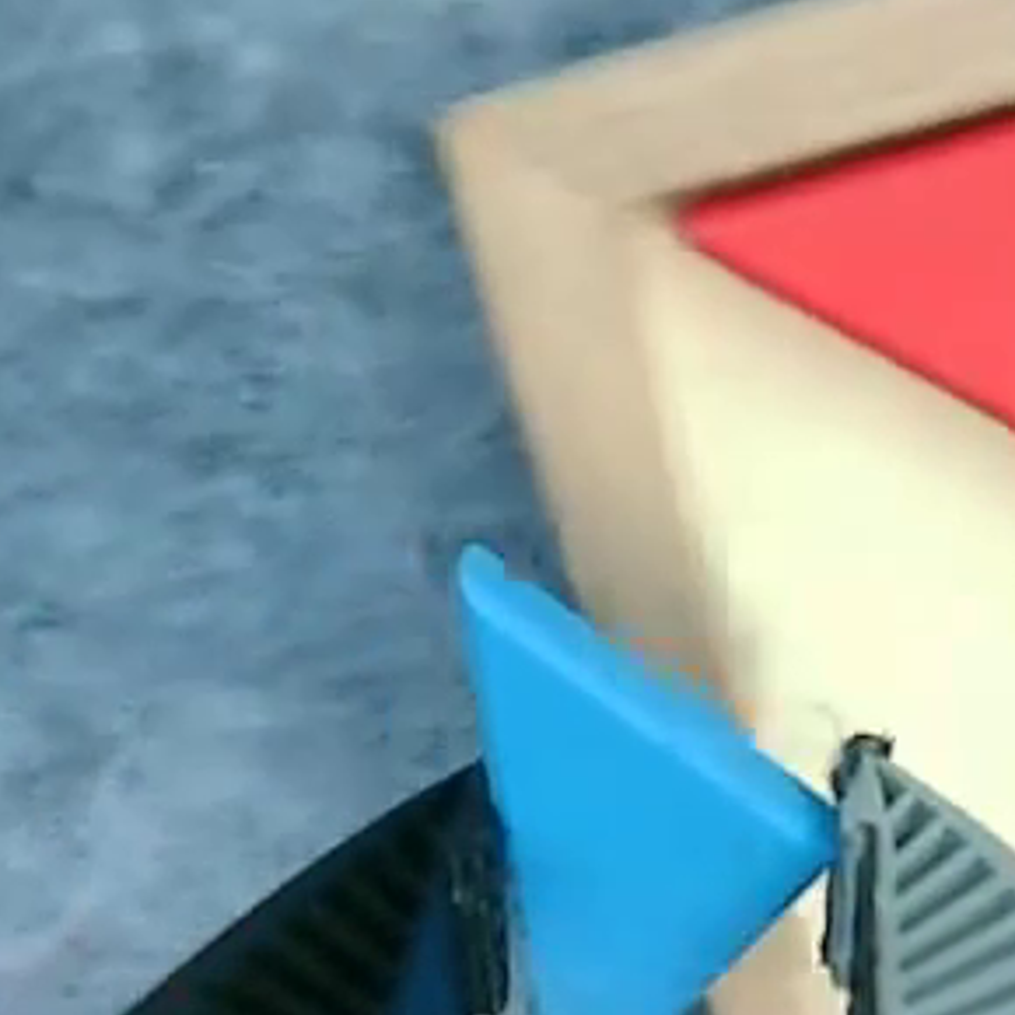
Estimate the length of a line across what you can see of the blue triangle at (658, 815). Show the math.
Real size ~ 2.4 cm
Opposite edges: (509, 840), (809, 791)
Size in the image = sqrt((809 - 509)**2 + (840 - 791)**2) = 304 px
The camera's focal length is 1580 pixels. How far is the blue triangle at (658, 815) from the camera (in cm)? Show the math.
Distance = focal length * real size / size in the image = 1580 * 2.4 / 304 = 12.5 cm
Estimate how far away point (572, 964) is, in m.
0.131
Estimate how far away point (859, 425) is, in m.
0.124
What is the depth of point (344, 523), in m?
0.132
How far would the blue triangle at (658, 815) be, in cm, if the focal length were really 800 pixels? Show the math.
Distance = focal length * real size / size in the image = 800 * 2.4 / 304 = 6.3 cm
